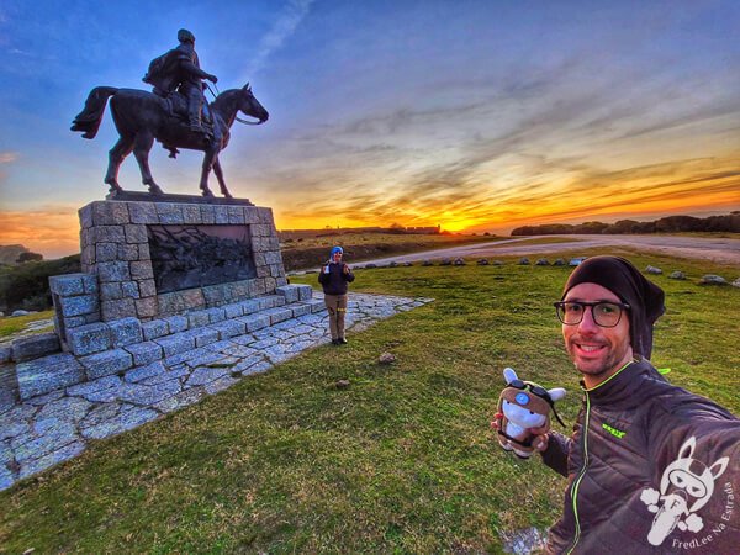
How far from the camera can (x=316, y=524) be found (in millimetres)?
1939

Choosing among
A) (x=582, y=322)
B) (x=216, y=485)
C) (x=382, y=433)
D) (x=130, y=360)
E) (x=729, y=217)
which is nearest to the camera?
(x=582, y=322)

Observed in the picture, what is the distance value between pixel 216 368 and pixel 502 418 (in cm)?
433

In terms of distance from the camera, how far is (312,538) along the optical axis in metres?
1.86

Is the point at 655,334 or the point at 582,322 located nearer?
the point at 582,322

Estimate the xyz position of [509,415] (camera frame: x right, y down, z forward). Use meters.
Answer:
(0.71, 0.69, 1.47)

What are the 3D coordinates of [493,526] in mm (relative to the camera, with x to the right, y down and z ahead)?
(810, 1624, 1902)

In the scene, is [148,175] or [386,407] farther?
[148,175]

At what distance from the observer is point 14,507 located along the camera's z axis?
88.0 inches

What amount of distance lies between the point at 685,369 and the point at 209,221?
858 cm

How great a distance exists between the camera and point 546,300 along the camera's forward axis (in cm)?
763

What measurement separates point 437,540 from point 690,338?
5.84 metres

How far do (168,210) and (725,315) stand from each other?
11670mm

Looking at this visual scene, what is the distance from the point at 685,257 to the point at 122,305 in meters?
20.3

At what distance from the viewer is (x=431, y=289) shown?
991cm

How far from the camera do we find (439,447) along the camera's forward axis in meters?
2.62

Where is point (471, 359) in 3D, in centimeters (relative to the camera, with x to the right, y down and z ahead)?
(153, 123, 437)

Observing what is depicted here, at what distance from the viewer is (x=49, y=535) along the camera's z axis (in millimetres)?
1983

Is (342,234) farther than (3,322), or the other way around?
(342,234)

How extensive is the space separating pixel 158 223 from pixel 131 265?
97 cm

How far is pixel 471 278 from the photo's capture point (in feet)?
37.2

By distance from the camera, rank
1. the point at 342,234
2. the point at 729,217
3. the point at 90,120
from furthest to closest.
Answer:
the point at 342,234, the point at 729,217, the point at 90,120

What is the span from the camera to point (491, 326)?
584cm
